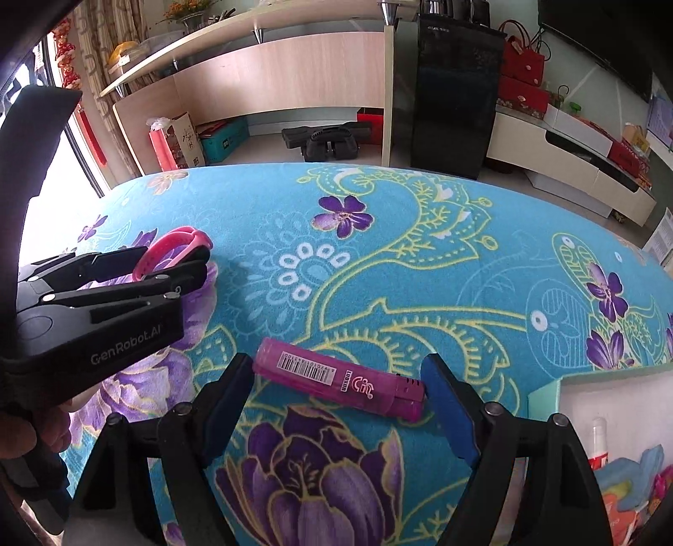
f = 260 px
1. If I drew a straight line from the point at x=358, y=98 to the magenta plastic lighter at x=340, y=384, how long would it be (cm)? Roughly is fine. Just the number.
127
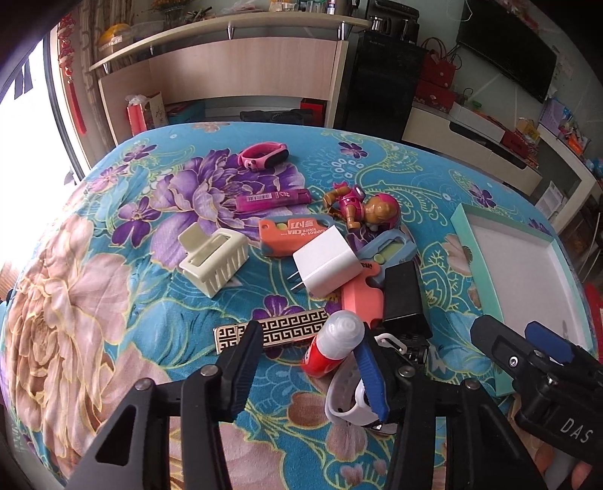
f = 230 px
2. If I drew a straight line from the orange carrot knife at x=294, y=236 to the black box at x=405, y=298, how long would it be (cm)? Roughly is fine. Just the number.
10
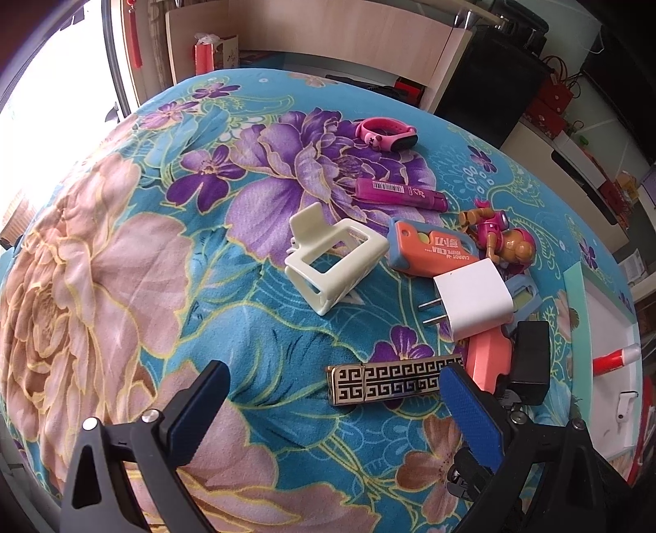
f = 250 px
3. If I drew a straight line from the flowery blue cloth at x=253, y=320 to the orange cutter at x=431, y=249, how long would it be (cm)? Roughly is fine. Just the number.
12
